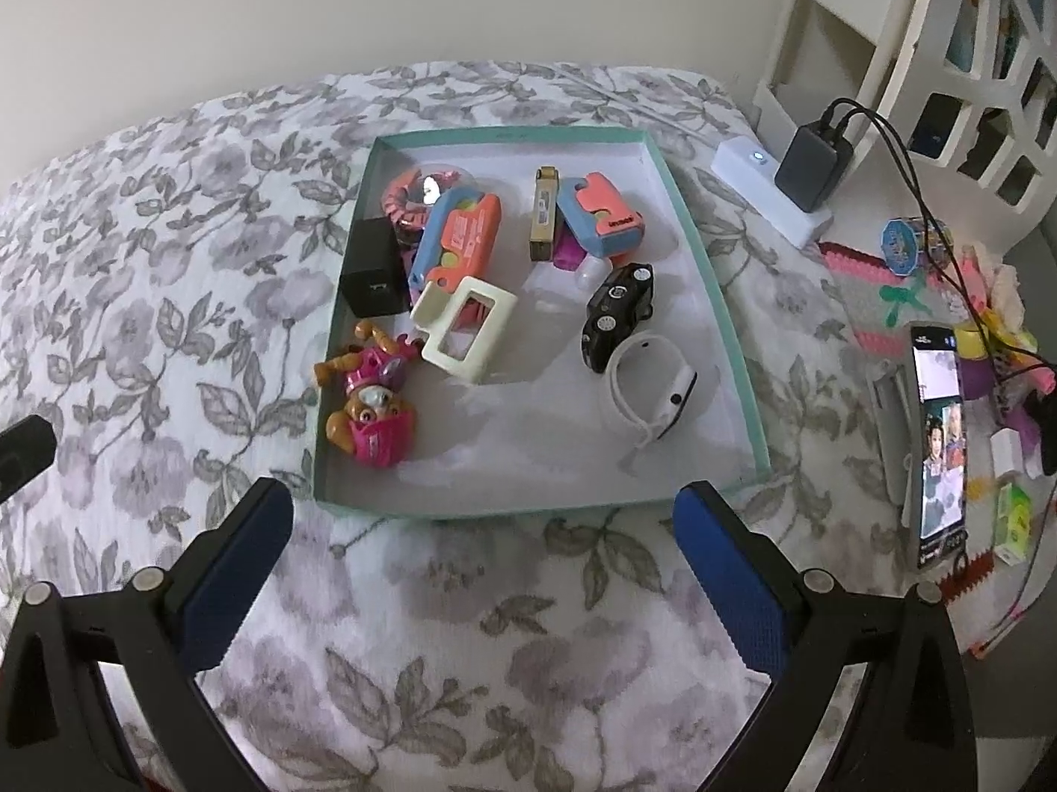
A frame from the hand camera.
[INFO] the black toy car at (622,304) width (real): 1.2 in
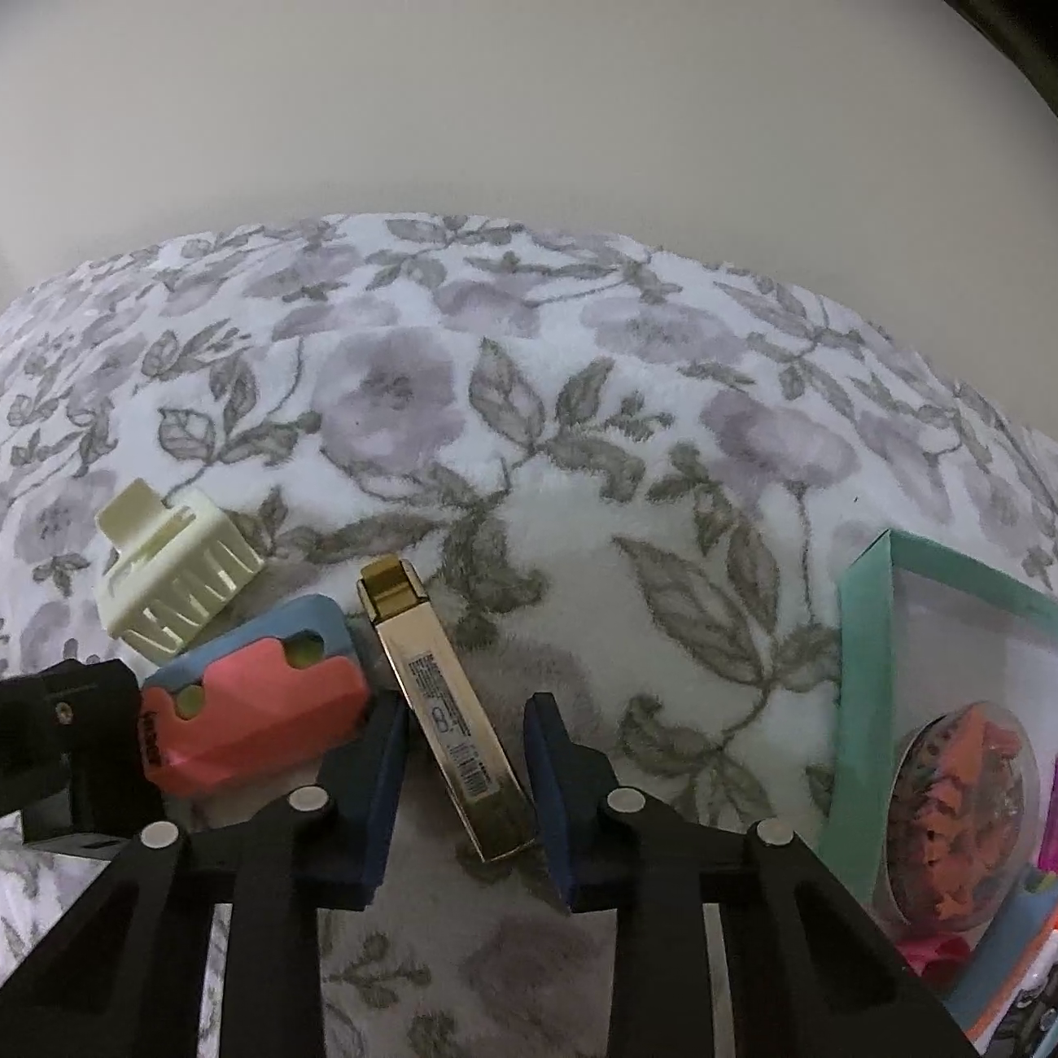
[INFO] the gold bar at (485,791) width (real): 0.6 in
